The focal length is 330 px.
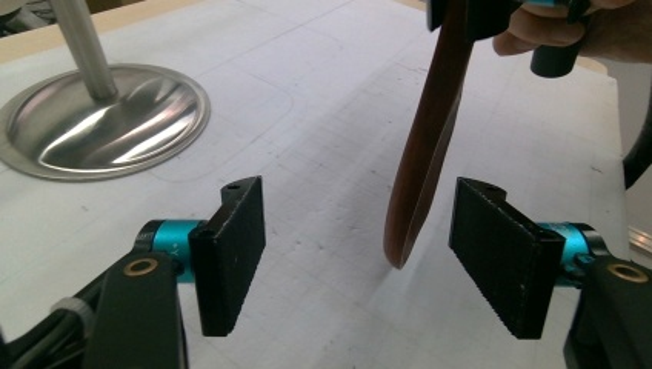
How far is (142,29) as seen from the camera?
361 millimetres

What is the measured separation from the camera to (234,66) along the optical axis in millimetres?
333

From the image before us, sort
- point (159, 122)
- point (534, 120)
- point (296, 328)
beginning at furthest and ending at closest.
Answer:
1. point (534, 120)
2. point (159, 122)
3. point (296, 328)

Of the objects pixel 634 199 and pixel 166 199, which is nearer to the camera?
pixel 166 199

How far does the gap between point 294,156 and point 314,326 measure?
12.9cm

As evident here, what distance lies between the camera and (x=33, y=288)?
0.545ft

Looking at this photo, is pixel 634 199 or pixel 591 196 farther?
pixel 634 199

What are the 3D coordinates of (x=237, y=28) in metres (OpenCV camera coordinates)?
(-0.103, -0.183, 0.391)

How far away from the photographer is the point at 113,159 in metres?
0.225

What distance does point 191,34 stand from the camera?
1.204 feet

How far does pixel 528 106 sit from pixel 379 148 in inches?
7.77

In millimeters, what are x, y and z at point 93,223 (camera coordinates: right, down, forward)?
(-137, 24, 195)

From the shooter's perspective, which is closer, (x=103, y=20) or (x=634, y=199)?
(x=103, y=20)

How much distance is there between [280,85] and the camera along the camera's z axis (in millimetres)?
320

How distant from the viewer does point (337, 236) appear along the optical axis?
0.693ft

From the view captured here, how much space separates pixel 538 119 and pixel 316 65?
238 millimetres

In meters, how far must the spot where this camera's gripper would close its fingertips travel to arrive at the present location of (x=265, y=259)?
0.100

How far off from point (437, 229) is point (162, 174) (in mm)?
191

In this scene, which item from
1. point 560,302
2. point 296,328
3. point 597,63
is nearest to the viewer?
point 296,328

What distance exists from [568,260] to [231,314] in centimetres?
7.7

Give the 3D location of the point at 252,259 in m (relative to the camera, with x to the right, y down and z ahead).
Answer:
(-0.020, 0.021, 0.093)

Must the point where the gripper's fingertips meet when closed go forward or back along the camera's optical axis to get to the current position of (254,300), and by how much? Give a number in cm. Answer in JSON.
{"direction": "forward", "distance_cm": 6.4}

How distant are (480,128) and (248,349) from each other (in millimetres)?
274

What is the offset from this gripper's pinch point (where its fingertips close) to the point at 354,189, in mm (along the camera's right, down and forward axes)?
(10, -2, 128)

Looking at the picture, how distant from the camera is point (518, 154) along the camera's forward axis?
294 mm

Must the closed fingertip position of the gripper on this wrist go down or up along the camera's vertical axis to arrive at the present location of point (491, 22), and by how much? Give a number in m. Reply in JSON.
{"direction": "up", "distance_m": 0.060}

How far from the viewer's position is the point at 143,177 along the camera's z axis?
8.79 inches
